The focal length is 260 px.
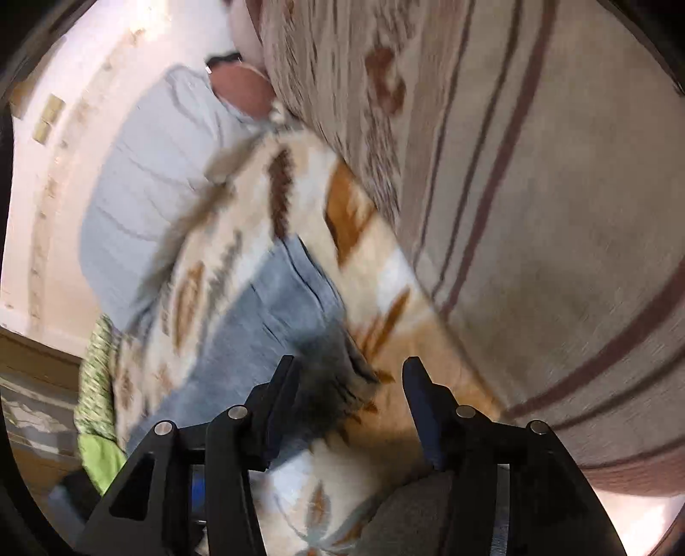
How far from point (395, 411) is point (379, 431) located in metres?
0.020

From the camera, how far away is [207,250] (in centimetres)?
43.3

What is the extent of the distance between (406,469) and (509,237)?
0.162m

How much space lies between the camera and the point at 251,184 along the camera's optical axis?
0.410 meters

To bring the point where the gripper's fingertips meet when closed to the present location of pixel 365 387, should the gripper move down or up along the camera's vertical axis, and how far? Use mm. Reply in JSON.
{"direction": "down", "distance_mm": 33}

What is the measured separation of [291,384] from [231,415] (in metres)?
0.033

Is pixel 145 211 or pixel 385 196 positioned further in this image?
pixel 145 211

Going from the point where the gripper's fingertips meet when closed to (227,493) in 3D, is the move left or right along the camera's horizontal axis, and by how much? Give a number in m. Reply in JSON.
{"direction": "left", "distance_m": 0.029}

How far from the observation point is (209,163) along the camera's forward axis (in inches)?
16.53

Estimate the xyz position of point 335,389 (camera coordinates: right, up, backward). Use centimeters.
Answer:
(-0.8, -7.6, -19.3)

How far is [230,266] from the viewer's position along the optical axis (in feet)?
1.192

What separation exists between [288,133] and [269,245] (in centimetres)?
23.8

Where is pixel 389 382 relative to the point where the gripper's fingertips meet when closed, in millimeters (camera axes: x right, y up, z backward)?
(29, -27, -44)

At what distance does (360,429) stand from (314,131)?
387 millimetres

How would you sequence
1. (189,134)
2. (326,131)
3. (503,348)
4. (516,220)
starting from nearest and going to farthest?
(516,220), (503,348), (326,131), (189,134)

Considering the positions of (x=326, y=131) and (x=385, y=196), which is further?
(x=326, y=131)

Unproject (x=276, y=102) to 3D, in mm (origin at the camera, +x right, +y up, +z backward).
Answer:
(-156, 419, -459)

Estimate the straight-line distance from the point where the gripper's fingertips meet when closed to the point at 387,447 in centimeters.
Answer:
8.5

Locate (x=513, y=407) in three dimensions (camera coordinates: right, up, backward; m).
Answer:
(0.086, -0.060, -0.105)

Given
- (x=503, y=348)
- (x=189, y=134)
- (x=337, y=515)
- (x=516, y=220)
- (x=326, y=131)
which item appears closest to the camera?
(x=516, y=220)

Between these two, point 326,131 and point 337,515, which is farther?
point 326,131

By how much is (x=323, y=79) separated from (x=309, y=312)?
228 millimetres

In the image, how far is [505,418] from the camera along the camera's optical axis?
0.123m

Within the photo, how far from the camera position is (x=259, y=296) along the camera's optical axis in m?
0.257

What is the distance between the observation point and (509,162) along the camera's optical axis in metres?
0.063

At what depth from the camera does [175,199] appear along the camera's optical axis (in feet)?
1.420

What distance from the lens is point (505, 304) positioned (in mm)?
93
